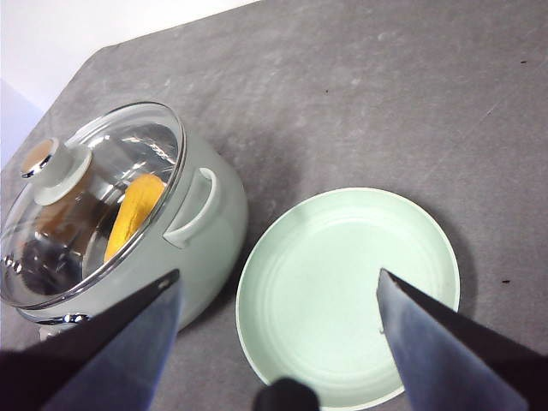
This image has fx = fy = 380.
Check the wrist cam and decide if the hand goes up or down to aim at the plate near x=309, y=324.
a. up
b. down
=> b
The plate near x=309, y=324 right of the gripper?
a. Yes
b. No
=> a
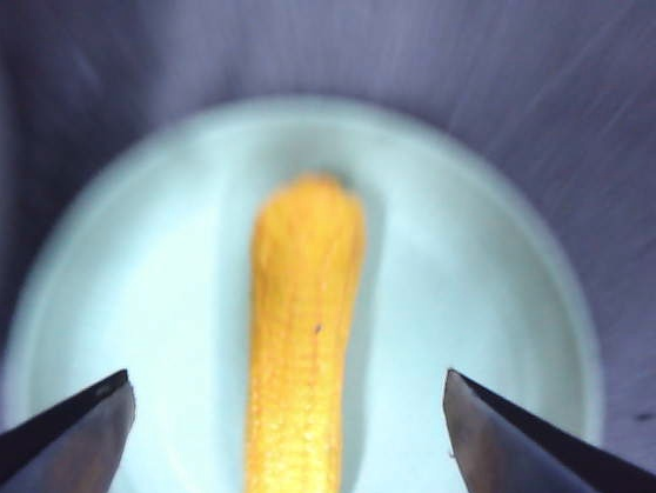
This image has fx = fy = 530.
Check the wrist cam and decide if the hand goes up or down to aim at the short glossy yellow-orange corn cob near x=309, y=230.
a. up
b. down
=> a
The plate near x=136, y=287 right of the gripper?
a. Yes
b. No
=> b
